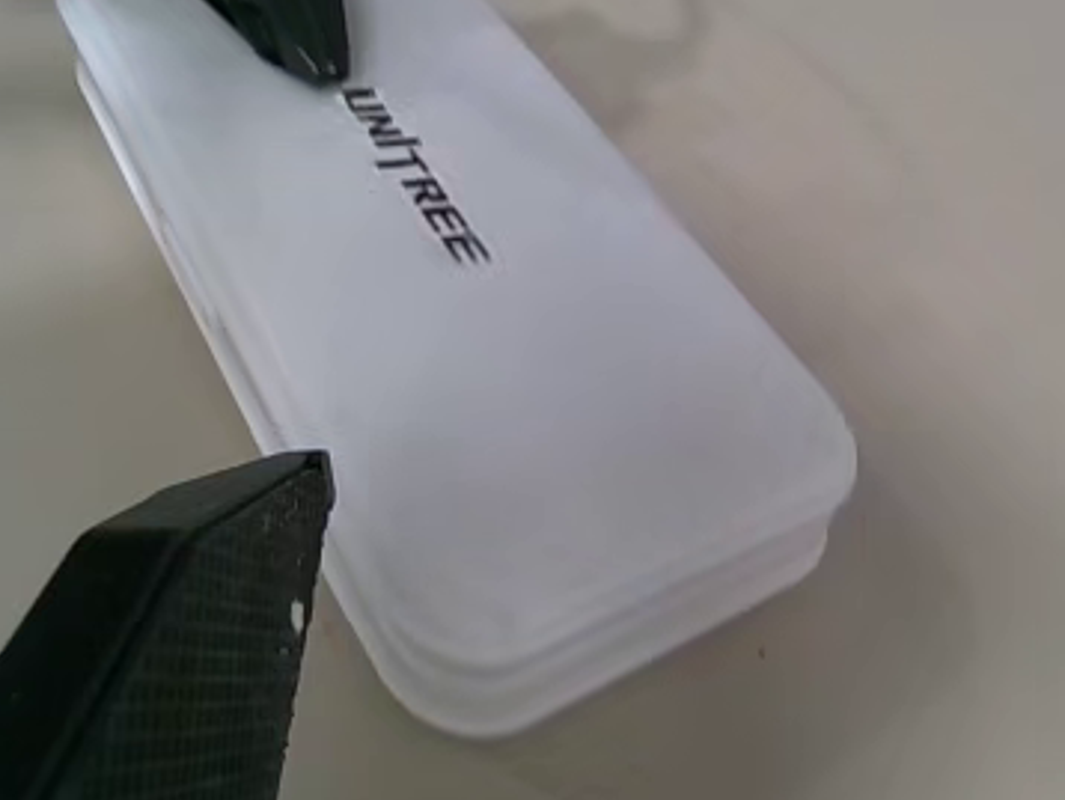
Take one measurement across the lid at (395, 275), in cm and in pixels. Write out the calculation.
True size: about 9.0 cm
Edge pixels: (228, 363), (620, 158)
Size in pixels = sqrt((620 - 228)^2 + (363 - 158)^2) = 442 px
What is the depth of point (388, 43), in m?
0.266
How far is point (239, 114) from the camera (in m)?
0.245
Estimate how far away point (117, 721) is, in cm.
6.2
